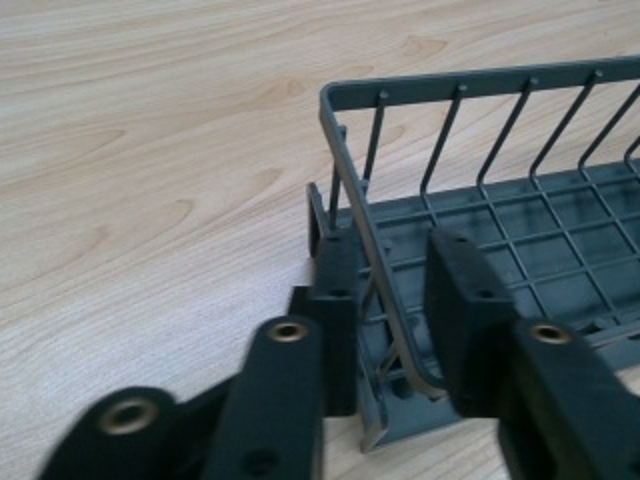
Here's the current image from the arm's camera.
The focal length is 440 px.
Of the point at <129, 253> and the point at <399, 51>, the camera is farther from the point at <399, 51>.
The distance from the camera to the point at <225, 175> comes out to 24.2 cm.
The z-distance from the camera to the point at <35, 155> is 24.2 cm.
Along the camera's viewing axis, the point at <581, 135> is 27.3 cm out.
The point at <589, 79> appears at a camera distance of 15.8 cm.
